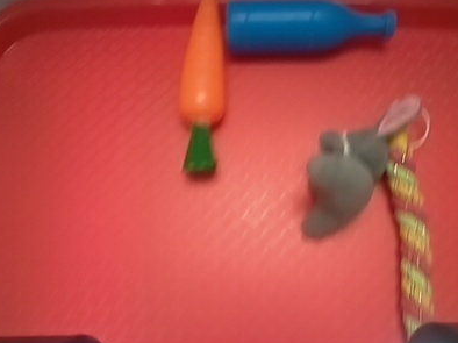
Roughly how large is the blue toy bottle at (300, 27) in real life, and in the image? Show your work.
Actual span ≈ 11.3 cm
Edges: (227, 27), (395, 27)
Span in the image = 395 − 227 = 168 px
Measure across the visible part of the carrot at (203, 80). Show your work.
Actual span ≈ 2.8 cm
Edges: (181, 80), (223, 80)
Span in the image = 223 − 181 = 42 px
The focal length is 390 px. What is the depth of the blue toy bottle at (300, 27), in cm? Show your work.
Distance = focal length × actual span ÷ span in the image = 390 × 11.3 ÷ 168 = 26.2 cm
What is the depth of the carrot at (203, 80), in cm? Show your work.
Distance = focal length × actual span ÷ span in the image = 390 × 2.8 ÷ 42 = 26.0 cm
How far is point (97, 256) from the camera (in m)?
0.247
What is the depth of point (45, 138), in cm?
25.9
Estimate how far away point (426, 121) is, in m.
0.256
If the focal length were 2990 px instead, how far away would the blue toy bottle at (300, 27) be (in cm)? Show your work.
Distance = focal length × actual span ÷ span in the image = 2990 × 11.3 ÷ 168 = 201.1 cm
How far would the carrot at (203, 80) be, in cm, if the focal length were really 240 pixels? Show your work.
Distance = focal length × actual span ÷ span in the image = 240 × 2.8 ÷ 42 = 16.0 cm
